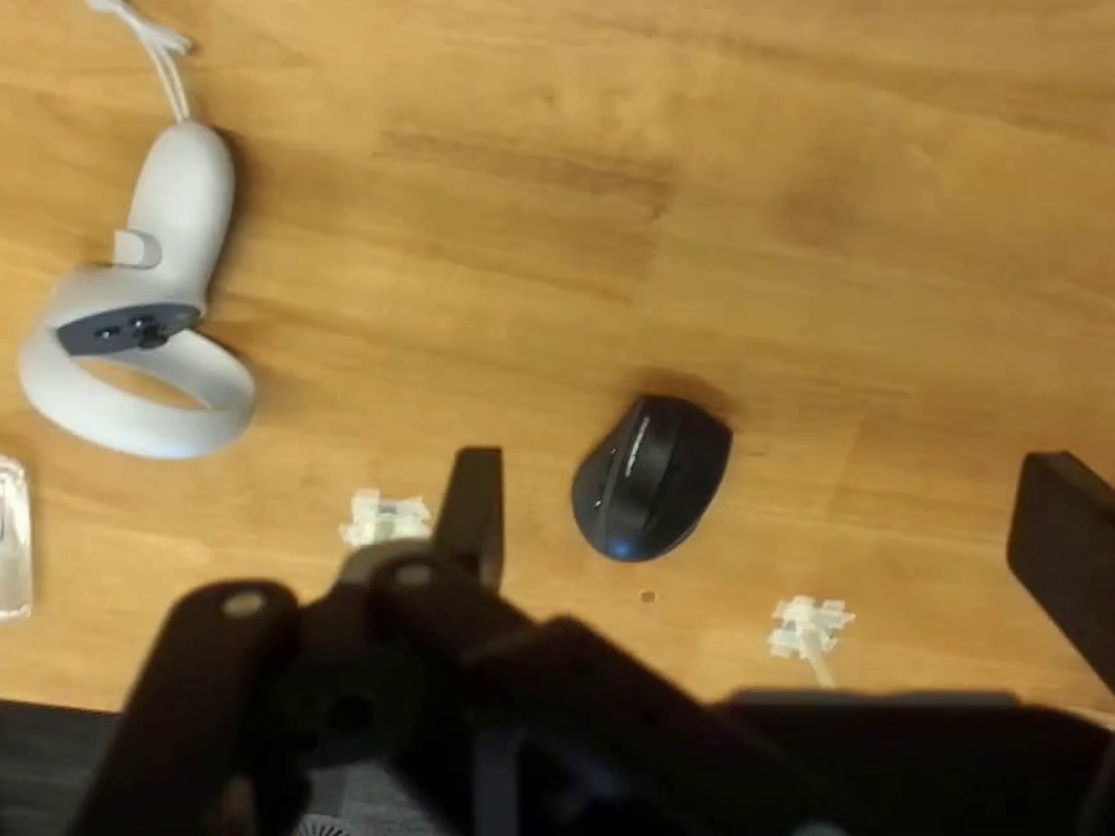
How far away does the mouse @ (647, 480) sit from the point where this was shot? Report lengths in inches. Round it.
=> 18
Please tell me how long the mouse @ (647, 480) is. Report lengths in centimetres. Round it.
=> 9
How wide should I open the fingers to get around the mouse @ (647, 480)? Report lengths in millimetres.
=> 62
